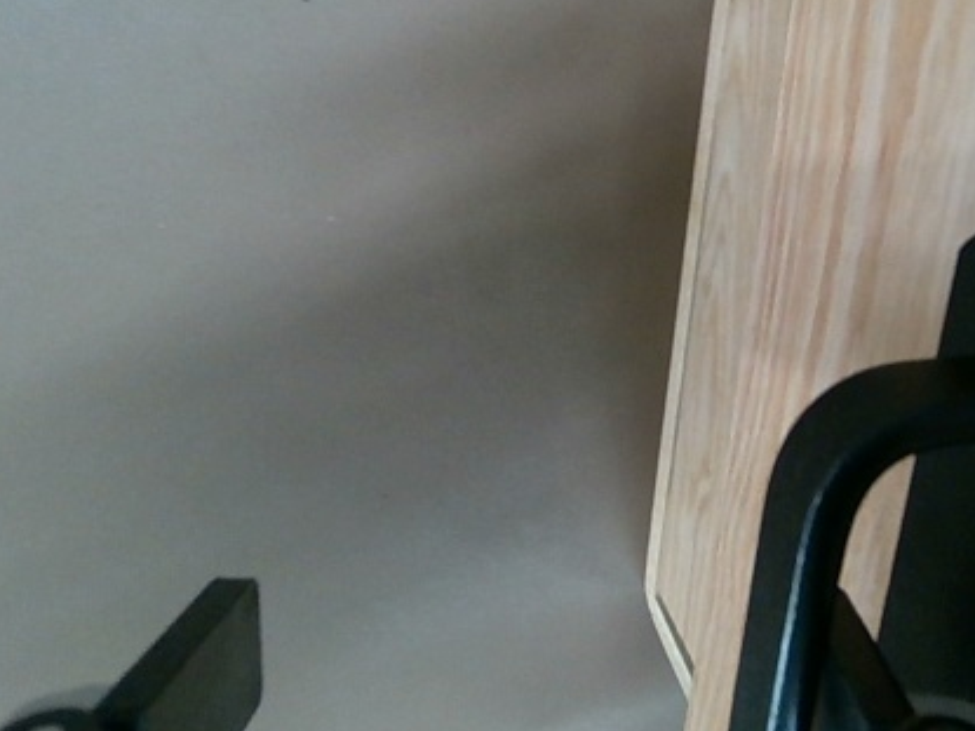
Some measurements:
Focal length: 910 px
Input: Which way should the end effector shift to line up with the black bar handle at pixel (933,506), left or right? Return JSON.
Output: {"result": "right"}
